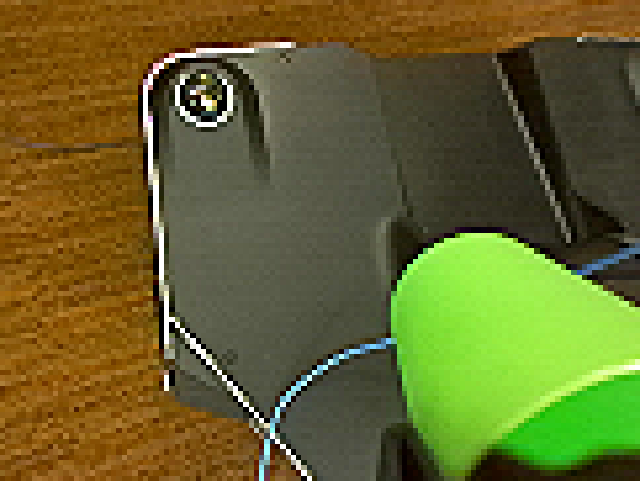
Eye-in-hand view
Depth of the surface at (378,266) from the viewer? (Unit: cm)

42.8 centimetres

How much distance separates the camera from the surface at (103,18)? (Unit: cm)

71.9 centimetres

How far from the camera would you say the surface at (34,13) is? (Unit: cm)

70.4 centimetres

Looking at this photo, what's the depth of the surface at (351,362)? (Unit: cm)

40.2 centimetres

